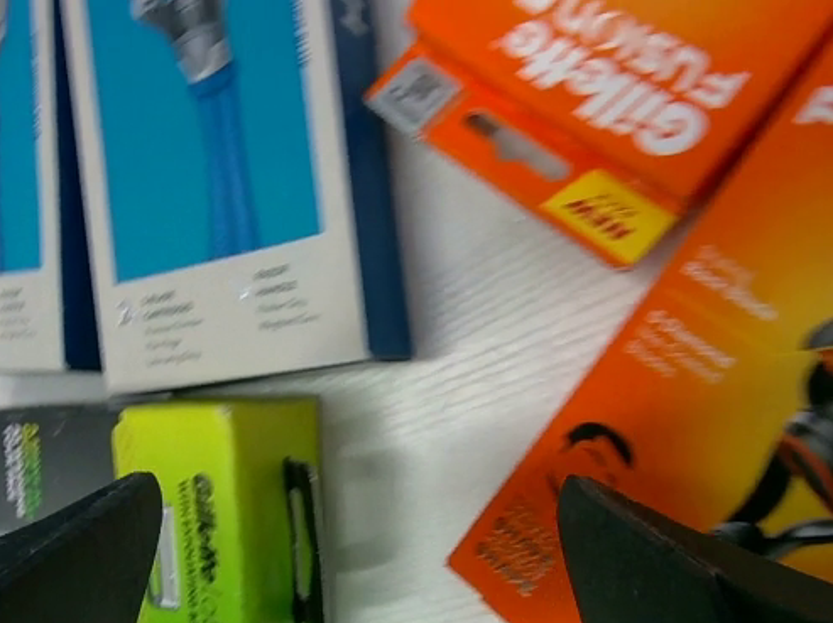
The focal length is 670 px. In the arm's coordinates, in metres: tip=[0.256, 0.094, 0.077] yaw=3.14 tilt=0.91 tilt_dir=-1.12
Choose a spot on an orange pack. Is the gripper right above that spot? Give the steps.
Orange pack: at (602, 107)
Where the gripper would land: (471, 436)
Gap right in the picture ≈ 0.043 m
Gap up in the picture ≈ 0.092 m
Picture right, in the arm's axes = (cos(yaw), sin(yaw)) = (cos(3.14), sin(3.14)) = (-1.000, 0.002)
Picture up, in the arm's axes = (-sin(yaw), cos(yaw)) = (-0.002, -1.000)
Move = gap right × picture right + gap up × picture up = 0.043 × (-1.000, 0.002) + 0.092 × (-0.002, -1.000) = (-0.043, -0.092) m
New position = tip + move = (0.256, 0.094) + (-0.043, -0.092) = (0.213, 0.002) m
Length of the move = √((-0.043)² + (-0.092)²) = 0.102 m
Lined up (within 0.02 m)? 0.102 ≥ 0.02, so no
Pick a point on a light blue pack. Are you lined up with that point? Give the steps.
Light blue pack: at (245, 250)
Where the gripper would land: (471, 436)
Gap right in the picture ≈ -0.066 m
Gap up in the picture ≈ 0.061 m
Picture right, in the arm's axes = (cos(yaw), sin(yaw)) = (cos(3.14), sin(3.14)) = (-1.000, 0.002)
Picture up, in the arm's axes = (-sin(yaw), cos(yaw)) = (-0.002, -1.000)
Move = gap right × picture right + gap up × picture up = -0.066 × (-1.000, 0.002) + 0.061 × (-0.002, -1.000) = (0.066, -0.061) m
New position = tip + move = (0.256, 0.094) + (0.066, -0.061) = (0.322, 0.033) m
Length of the move = √(0.066² + (-0.061)²) = 0.090 m
Lined up (within 0.02 m)? 0.090 ≥ 0.02, so no
